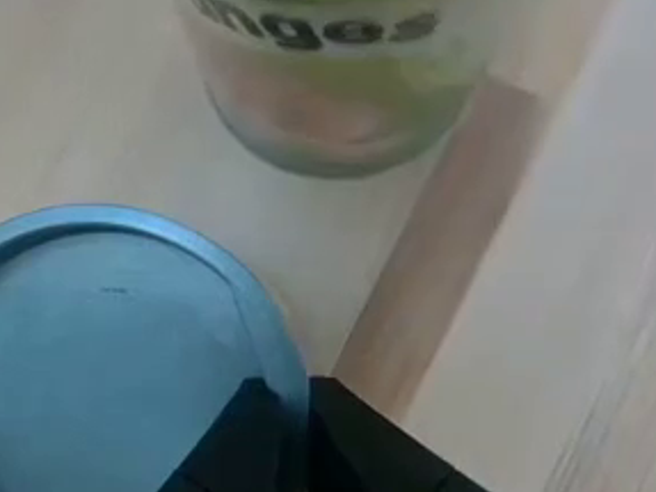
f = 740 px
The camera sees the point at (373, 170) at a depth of 17 cm.
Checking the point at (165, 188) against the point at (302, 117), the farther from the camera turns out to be the point at (165, 188).
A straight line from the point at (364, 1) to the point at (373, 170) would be 9 cm long.
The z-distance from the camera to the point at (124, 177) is 17 cm.
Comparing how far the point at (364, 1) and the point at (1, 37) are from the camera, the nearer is the point at (364, 1).
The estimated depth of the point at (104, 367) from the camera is 11 cm.
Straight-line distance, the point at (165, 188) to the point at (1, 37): 6 cm.
